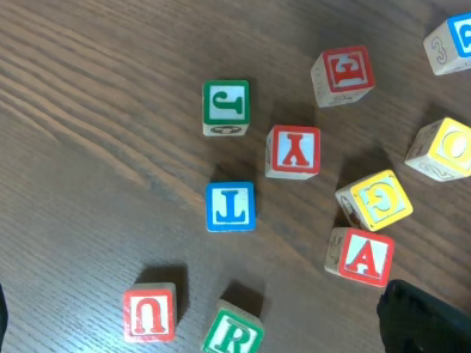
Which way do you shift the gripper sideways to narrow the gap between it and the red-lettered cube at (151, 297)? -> left
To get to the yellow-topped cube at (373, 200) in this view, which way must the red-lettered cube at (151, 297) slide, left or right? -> right
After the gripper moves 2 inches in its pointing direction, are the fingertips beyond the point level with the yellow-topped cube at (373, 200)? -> no
